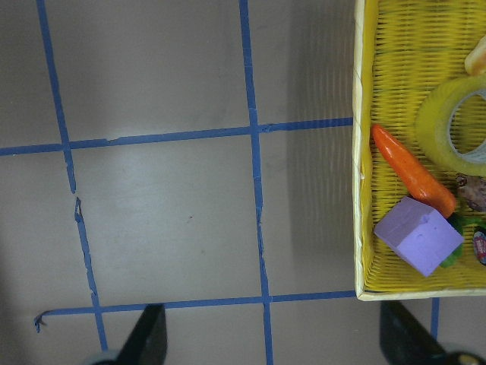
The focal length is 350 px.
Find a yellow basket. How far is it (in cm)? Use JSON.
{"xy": [412, 45], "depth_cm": 41.1}
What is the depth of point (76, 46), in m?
0.43
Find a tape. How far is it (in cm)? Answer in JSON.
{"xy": [437, 109], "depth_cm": 39.4}
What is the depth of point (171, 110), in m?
0.44
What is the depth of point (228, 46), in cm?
42.1
